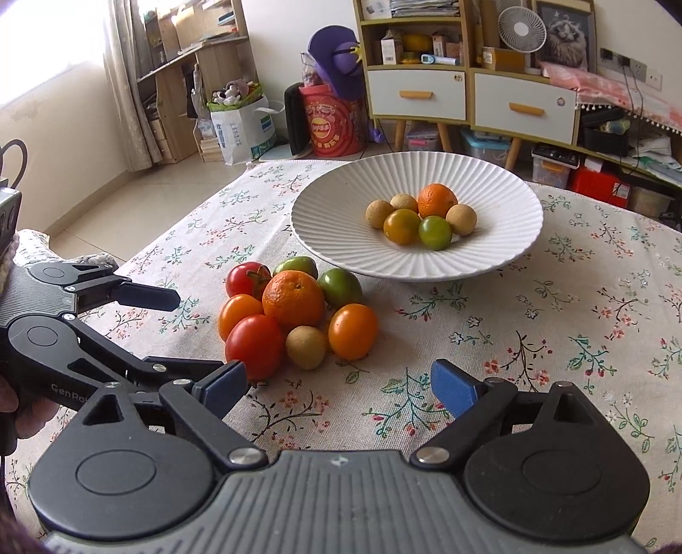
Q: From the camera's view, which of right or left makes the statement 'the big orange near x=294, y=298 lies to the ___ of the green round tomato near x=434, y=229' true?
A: left
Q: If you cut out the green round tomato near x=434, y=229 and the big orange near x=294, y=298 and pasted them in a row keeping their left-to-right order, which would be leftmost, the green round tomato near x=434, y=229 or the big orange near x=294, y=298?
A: the big orange
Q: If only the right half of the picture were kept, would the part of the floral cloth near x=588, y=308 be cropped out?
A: no
